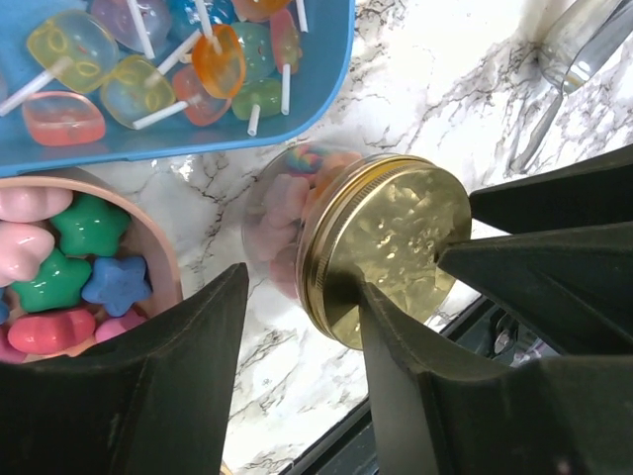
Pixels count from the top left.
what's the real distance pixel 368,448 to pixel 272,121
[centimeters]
30.8
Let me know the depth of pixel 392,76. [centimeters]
21.4
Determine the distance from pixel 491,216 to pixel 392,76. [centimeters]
9.3
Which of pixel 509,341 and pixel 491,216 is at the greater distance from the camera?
pixel 509,341
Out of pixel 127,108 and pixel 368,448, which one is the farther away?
pixel 368,448
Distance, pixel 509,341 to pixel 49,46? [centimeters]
47.0
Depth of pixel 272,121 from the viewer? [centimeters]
14.2
